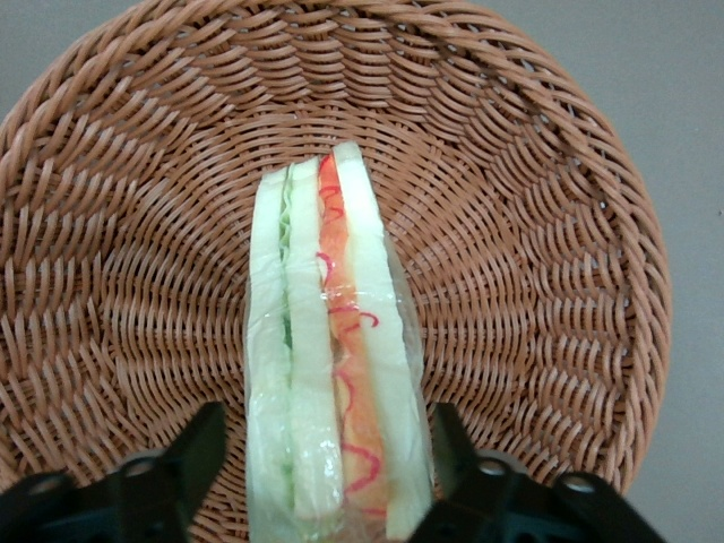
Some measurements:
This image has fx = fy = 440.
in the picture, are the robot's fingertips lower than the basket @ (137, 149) Yes.
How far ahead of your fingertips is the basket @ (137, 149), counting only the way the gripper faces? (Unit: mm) 51 mm more.
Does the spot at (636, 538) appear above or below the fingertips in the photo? In the photo, the spot at (636, 538) is below the fingertips.
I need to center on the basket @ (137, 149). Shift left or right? The basket @ (137, 149)? left.
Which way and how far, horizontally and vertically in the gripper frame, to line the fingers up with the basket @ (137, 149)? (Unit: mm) The gripper should go 90 mm left and 103 mm up.
